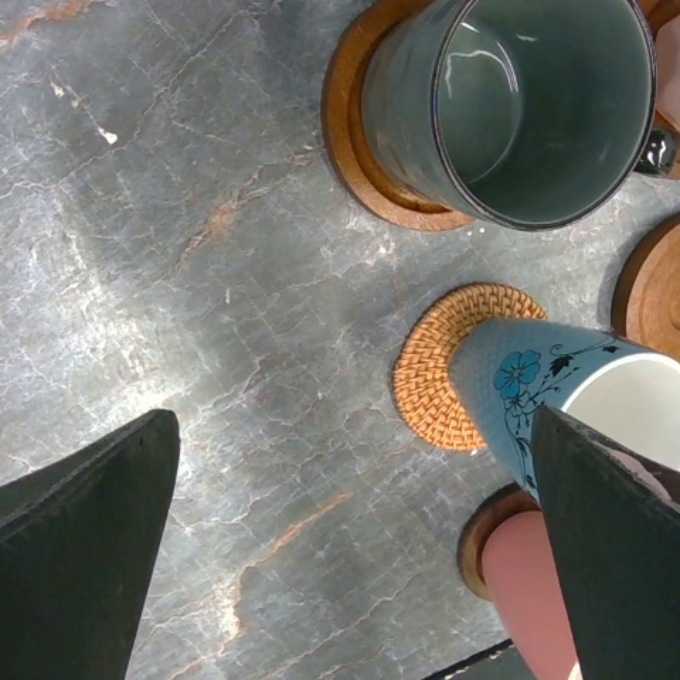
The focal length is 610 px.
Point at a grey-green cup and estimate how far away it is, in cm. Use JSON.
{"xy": [514, 133], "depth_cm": 29.2}
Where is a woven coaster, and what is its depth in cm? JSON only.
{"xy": [431, 410], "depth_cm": 34.3}
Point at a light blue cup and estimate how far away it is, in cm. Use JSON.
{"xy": [527, 364], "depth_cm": 26.0}
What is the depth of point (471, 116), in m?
0.289
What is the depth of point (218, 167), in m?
0.273
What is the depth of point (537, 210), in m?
0.236
